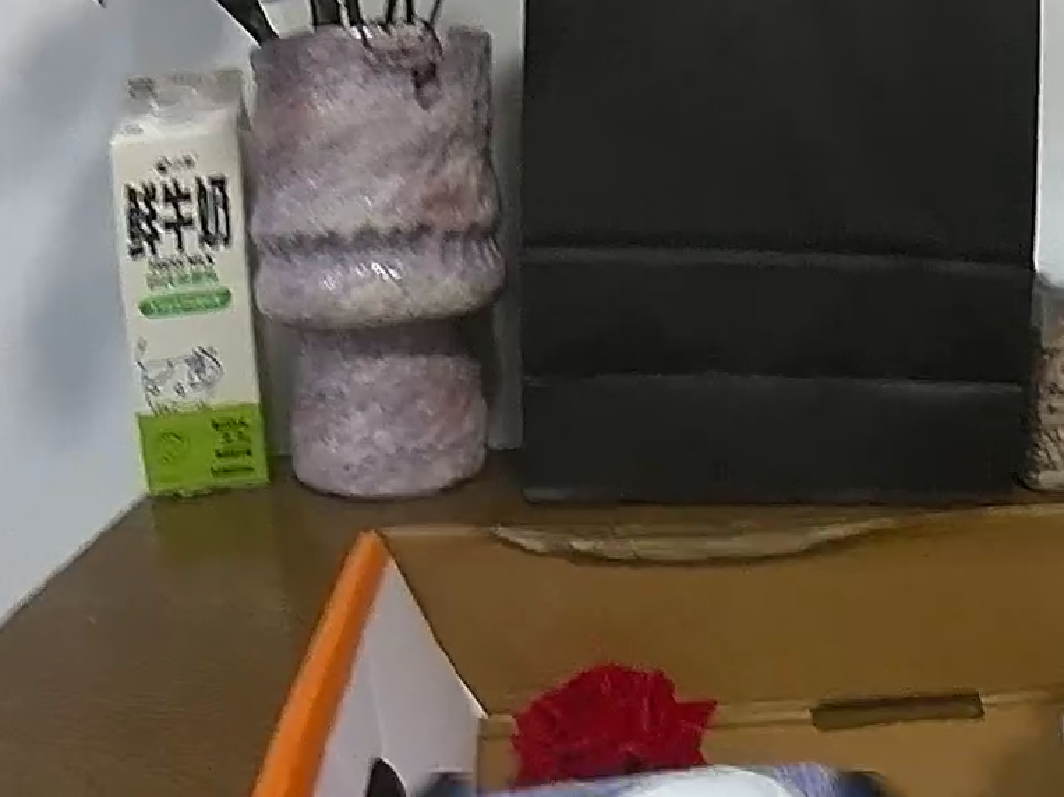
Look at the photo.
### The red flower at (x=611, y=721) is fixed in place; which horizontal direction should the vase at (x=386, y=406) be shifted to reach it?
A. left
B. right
B

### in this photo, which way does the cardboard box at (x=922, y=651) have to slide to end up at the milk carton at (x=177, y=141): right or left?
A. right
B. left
B

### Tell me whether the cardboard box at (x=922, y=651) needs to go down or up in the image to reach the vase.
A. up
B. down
A

